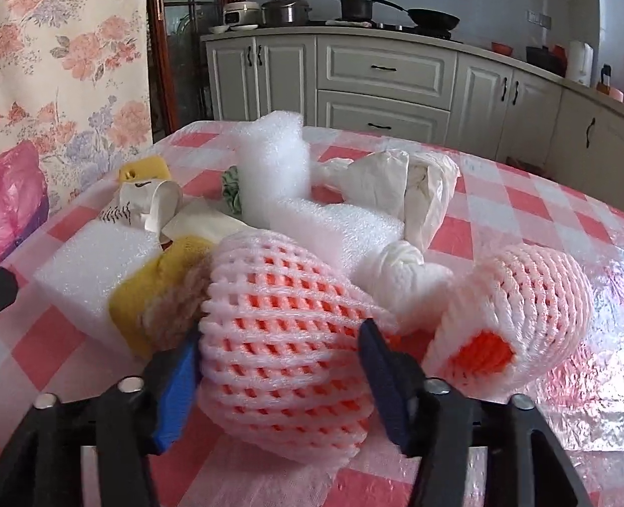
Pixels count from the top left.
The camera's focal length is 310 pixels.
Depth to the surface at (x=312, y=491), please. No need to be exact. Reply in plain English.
From the viewpoint of this photo, the surface at (x=312, y=491) is 0.11 m away.
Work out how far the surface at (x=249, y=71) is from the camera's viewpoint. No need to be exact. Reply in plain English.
The distance between the lens and the surface at (x=249, y=71) is 1.62 m.
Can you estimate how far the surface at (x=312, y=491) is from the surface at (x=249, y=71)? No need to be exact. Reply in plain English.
The segment joining the surface at (x=249, y=71) and the surface at (x=312, y=491) has a length of 1.97 m.
